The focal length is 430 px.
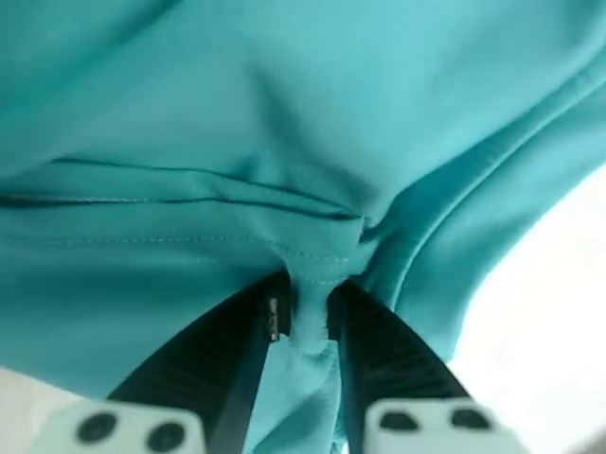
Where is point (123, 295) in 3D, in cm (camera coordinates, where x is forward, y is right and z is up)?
(13.1, -5.8, -2.1)

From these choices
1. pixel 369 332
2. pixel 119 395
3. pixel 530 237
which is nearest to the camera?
pixel 119 395

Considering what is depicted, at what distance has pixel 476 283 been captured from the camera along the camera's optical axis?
129 mm

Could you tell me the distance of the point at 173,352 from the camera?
95 mm

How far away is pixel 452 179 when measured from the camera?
12.0 cm

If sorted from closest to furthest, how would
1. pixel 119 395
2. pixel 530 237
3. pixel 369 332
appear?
1. pixel 119 395
2. pixel 369 332
3. pixel 530 237

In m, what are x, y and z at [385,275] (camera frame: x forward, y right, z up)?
(0.127, 0.022, -0.014)

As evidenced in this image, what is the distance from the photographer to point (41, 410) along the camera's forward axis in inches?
5.82

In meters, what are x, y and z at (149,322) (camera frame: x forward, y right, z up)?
(0.133, -0.051, -0.029)

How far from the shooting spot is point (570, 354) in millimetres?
142

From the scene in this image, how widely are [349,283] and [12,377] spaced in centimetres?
11.8

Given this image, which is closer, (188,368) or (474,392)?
(188,368)

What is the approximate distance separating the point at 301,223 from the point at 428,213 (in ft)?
0.120

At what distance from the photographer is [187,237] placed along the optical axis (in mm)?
125

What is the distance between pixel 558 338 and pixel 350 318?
0.077 metres

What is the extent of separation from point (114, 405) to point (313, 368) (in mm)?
73

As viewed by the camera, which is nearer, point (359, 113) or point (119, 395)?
point (119, 395)

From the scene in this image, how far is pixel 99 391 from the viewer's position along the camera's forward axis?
0.138 metres

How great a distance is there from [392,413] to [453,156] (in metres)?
0.072

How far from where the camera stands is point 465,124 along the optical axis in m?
0.113

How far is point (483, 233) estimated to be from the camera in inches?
4.88

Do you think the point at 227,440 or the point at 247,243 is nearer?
the point at 227,440

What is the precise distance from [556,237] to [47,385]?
16.8 centimetres
